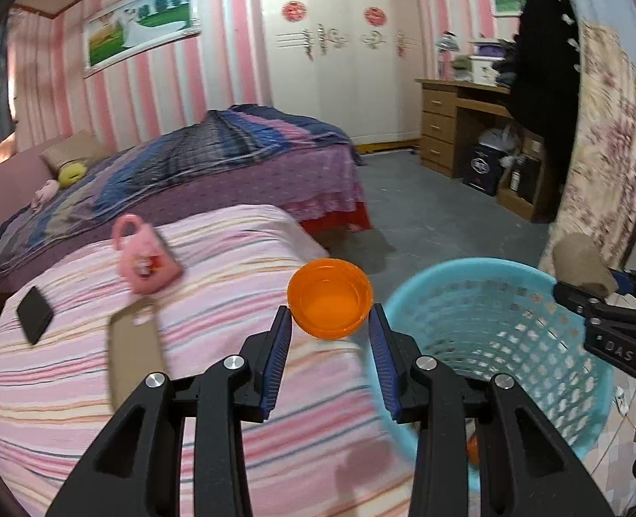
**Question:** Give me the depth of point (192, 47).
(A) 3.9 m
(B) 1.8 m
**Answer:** B

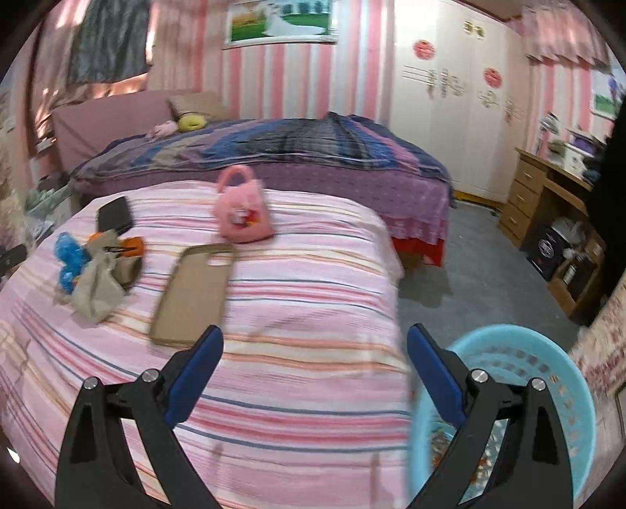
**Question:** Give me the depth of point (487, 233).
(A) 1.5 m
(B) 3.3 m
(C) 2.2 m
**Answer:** A

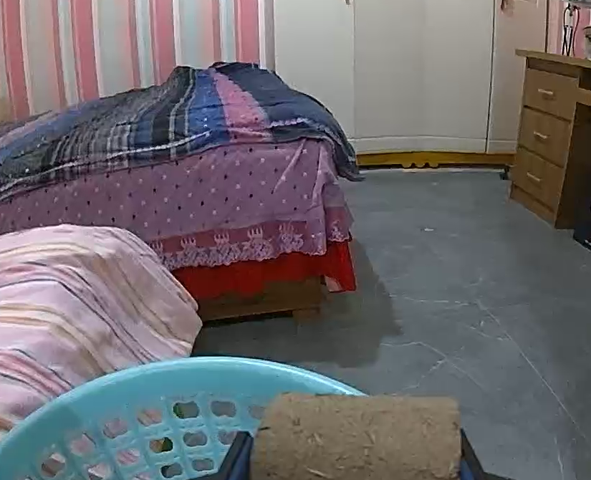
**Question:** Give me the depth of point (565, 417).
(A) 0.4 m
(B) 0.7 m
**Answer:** B

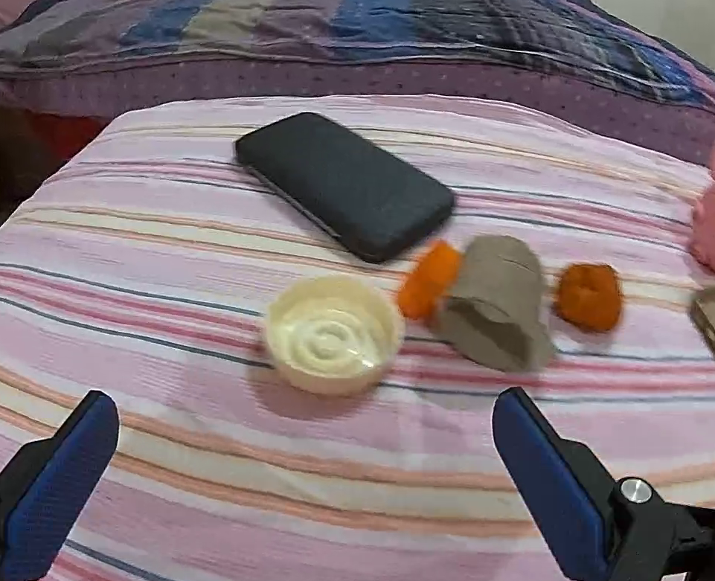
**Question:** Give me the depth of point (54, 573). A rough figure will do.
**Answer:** 0.1 m

